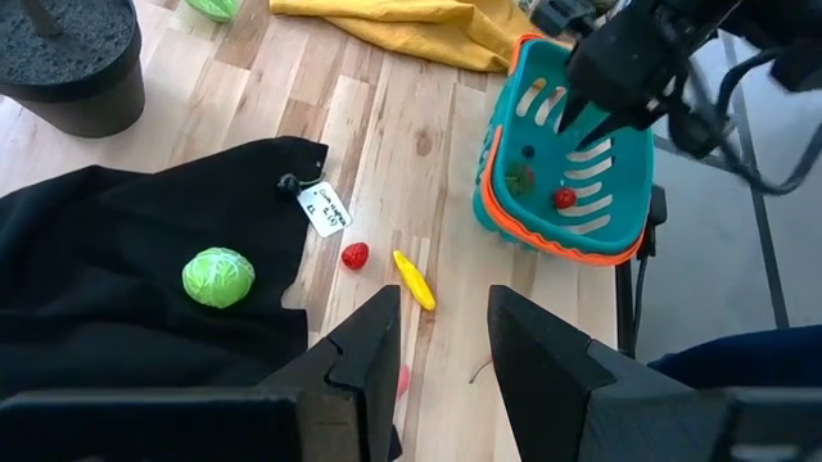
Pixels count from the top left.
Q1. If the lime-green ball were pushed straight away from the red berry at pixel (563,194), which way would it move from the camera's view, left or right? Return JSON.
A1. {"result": "left"}

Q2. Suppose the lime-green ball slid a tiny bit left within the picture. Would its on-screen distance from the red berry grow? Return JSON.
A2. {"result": "yes"}

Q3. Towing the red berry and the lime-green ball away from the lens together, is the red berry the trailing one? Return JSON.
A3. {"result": "no"}

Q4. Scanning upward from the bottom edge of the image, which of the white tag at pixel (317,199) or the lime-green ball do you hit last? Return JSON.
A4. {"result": "the white tag"}

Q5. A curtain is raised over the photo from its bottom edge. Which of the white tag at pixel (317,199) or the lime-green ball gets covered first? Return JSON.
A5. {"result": "the lime-green ball"}

